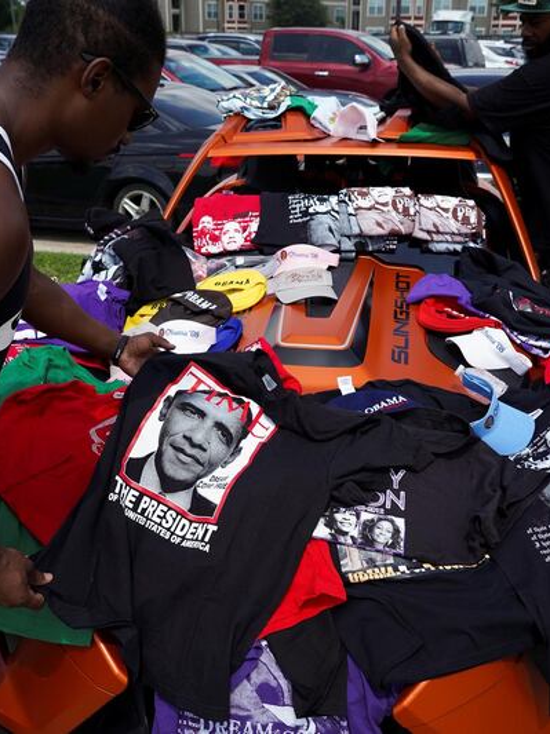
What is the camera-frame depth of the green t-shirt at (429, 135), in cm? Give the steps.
Opposite edges: (400, 134), (470, 139)
Actual size across the line of sight ≈ 33.0 cm
Apparent size = √((470 − 400)² + (139 − 134)²) = 70 px
Focal length ≈ 800 px
Depth = focal length × actual size / apparent size = 800 × 33.0 / 70 = 377.1 cm
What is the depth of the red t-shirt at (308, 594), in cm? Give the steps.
Opposite edges: (315, 539), (262, 638)
Actual size across the line of sight ≈ 24.2 cm
Apparent size = √((315 − 262)² + (638 − 539)²) = 112 px
Depth = focal length × actual size / apparent size = 800 × 24.2 / 112 = 172.9 cm
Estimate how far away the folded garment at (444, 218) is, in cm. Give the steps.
Opposite edges: (415, 216), (484, 224)
Actual size across the line of sight ≈ 31.7 cm
Apparent size = √((484 − 415)² + (224 − 216)²) = 69 px
Depth = focal length × actual size / apparent size = 800 × 31.7 / 69 = 367.5 cm
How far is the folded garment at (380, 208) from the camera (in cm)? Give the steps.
Opposite edges: (345, 199), (415, 199)
Actual size across the line of sight ≈ 32.1 cm
Apparent size = 415 − 345 = 70 px
Depth = focal length × actual size / apparent size = 800 × 32.1 / 70 = 366.9 cm
